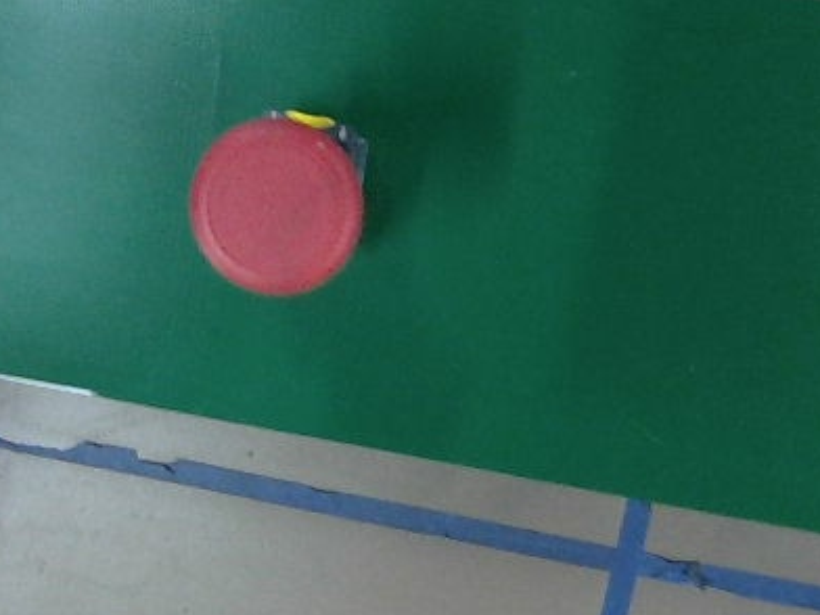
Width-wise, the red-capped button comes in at 1.5 in.
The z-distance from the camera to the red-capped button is 8.1 in.
